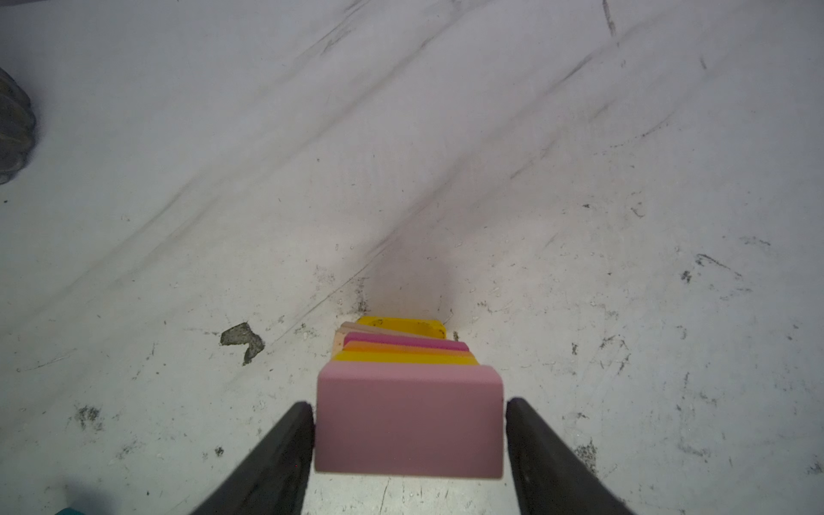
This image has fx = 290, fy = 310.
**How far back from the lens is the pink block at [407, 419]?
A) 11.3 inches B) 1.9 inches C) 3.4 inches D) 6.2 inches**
C) 3.4 inches

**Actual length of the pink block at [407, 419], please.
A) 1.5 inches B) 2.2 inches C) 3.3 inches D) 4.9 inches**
B) 2.2 inches

